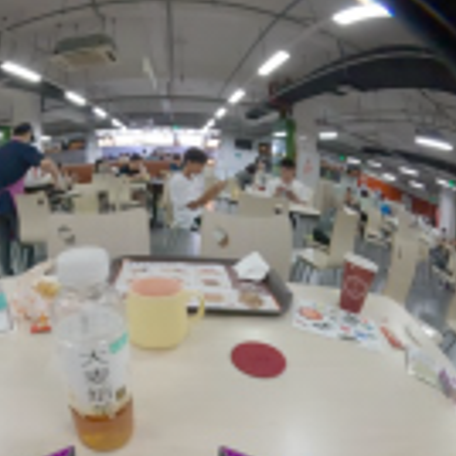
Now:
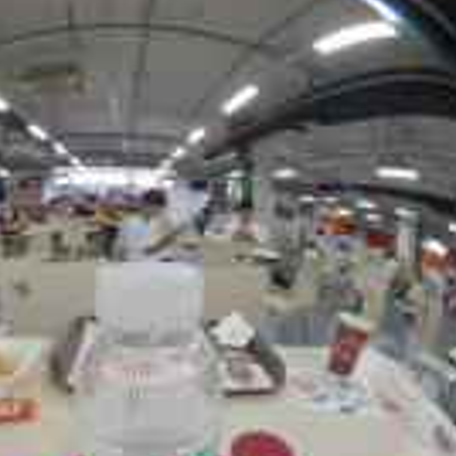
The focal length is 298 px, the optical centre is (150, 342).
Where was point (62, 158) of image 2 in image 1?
[104, 121]
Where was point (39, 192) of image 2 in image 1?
[83, 154]
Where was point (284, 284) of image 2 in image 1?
[323, 240]
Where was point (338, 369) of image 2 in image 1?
[347, 306]
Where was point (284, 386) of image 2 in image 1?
[289, 312]
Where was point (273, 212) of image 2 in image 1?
[319, 172]
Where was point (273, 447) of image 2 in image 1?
[268, 355]
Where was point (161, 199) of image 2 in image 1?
[202, 157]
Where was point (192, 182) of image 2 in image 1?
[237, 141]
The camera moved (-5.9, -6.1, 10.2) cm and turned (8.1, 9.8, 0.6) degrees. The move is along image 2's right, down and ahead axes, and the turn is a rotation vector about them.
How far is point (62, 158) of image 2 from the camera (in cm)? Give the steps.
Same point in image 1: (104, 121)
Lens distortion: too large to triangulate
Estimated depth: about 660.1 cm
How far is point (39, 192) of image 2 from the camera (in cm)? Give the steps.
Same point in image 1: (83, 154)
Lens distortion: too large to triangulate
Estimated depth: about 658.3 cm
